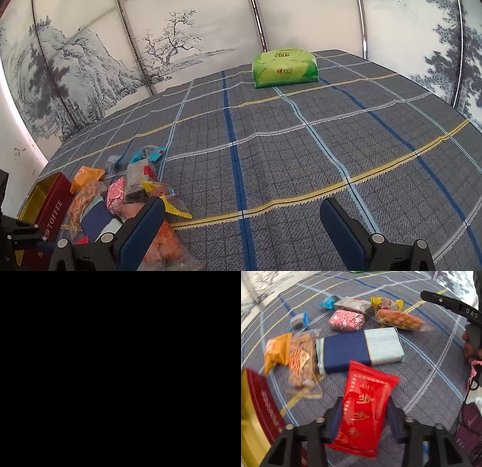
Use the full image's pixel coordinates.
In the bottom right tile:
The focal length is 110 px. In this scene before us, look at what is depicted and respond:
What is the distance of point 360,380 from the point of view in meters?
0.108

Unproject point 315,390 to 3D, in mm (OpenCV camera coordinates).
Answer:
(-59, 27, 127)

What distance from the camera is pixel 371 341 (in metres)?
0.133

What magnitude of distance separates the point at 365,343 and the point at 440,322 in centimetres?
18.7

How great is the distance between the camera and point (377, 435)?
93 millimetres

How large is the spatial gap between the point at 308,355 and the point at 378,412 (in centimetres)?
10.7

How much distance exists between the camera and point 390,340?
0.133 meters

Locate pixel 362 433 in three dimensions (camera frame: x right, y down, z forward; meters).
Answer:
(0.001, 0.063, 0.092)

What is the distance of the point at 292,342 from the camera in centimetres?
12.8

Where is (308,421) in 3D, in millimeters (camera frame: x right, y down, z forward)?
(-68, 65, 112)

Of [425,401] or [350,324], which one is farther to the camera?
[350,324]

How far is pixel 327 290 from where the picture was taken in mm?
229

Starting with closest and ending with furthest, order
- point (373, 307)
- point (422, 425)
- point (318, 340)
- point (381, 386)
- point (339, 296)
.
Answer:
point (422, 425) → point (381, 386) → point (318, 340) → point (373, 307) → point (339, 296)

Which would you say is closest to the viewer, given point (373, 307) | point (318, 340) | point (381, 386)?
point (381, 386)

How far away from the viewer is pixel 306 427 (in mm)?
69

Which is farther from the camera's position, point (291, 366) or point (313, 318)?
point (313, 318)

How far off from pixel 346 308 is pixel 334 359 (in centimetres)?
8.9

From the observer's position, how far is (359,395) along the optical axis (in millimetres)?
104

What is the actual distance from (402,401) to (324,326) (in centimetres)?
16.8

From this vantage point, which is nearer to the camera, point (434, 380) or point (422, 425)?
point (422, 425)

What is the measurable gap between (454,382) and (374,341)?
0.472 feet

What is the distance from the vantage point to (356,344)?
13.2 centimetres

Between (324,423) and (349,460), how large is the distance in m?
0.072
